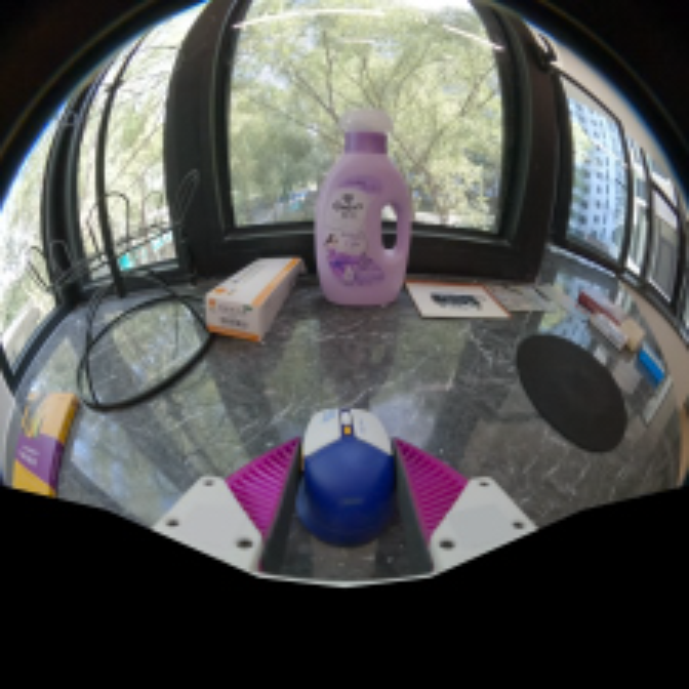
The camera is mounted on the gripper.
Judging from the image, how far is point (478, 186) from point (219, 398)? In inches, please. 22.1
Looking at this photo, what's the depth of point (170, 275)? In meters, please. 0.438
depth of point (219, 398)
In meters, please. 0.240
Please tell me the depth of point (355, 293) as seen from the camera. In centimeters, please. 36.3
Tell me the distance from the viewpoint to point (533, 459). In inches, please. 7.0
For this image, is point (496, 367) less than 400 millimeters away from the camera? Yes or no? Yes
